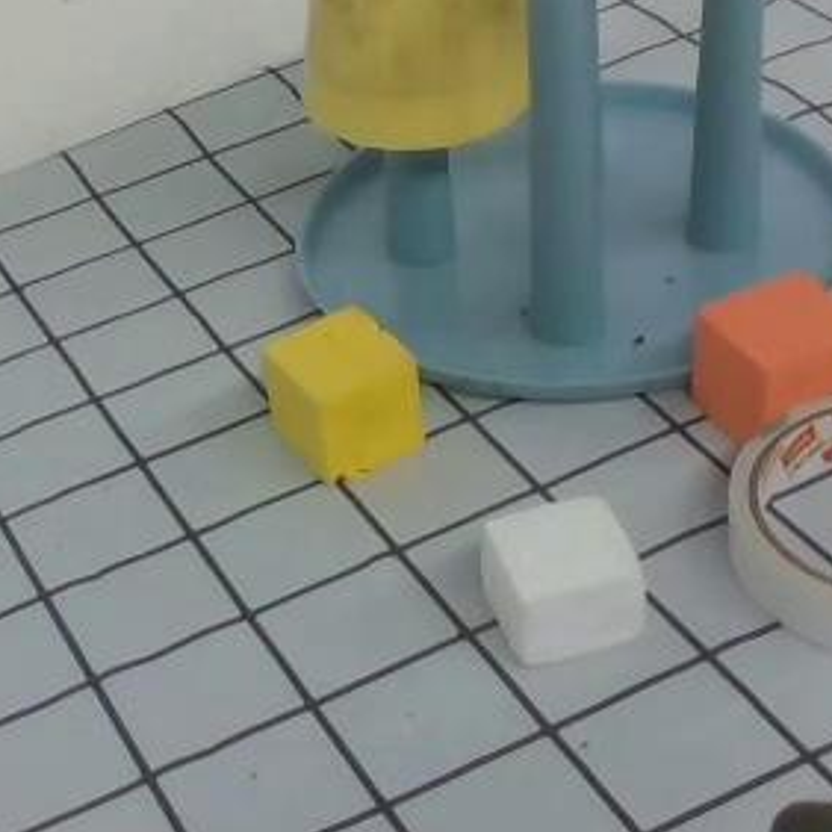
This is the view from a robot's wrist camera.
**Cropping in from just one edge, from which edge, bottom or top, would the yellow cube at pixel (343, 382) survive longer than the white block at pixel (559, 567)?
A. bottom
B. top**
A

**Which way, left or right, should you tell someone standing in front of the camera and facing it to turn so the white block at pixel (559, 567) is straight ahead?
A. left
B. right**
A

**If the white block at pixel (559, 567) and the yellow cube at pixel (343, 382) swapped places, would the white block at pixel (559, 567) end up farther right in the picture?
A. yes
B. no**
B

